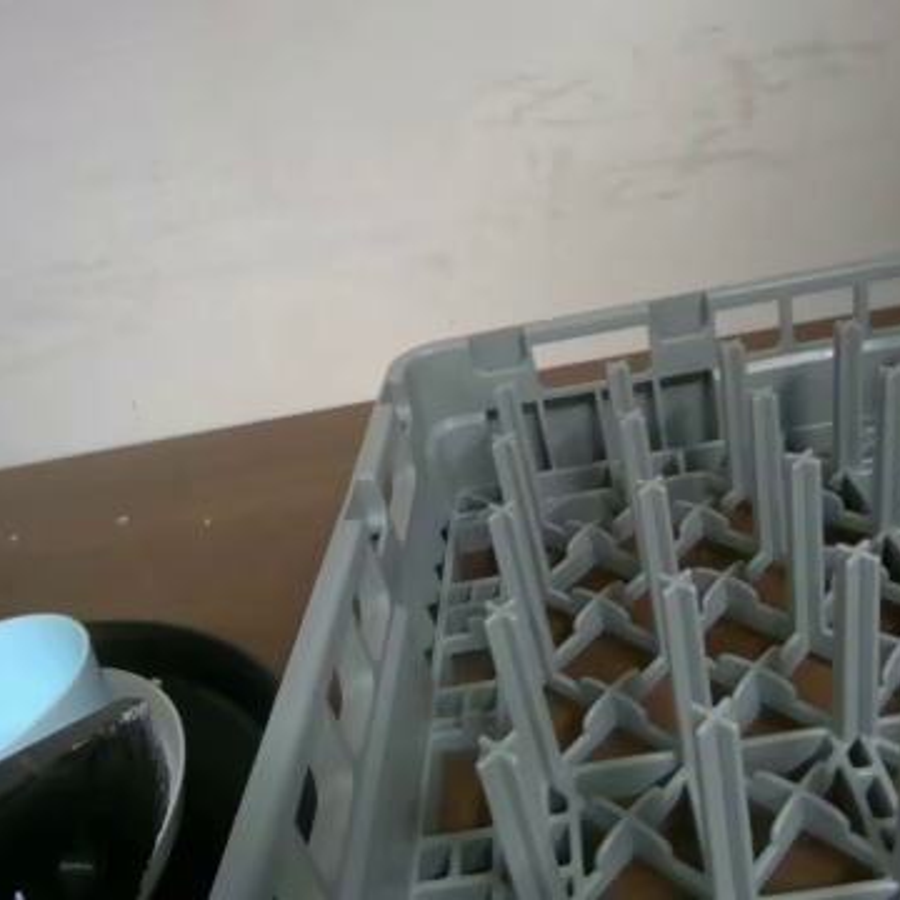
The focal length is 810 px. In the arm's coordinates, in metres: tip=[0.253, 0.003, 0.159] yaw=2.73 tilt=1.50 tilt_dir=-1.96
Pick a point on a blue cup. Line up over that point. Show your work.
Blue cup: pixel (11, 678)
Where the gripper would land: below the picture
Gap right in the picture ≈ -0.213 m
Gap up in the picture ≈ 0.143 m
Picture right, in the arm's axes = (cos(yaw), sin(yaw)) = (cos(2.73), sin(2.73)) = (-0.916, 0.400)
Picture up, in the arm's axes = (-sin(yaw), cos(yaw)) = (-0.400, -0.916)
Move = gap right · picture right + gap up · picture up = -0.213 · (-0.916, 0.400) + 0.143 · (-0.400, -0.916) = (0.138, -0.216) m
New position = tip + move = (0.253, 0.003) + (0.138, -0.216) = (0.391, -0.213) m
Length of the move = √(0.138² + (-0.216)²) = 0.256 m
Lined up to begin with (within 0.02 m)? 0.256 ≥ 0.02, so no
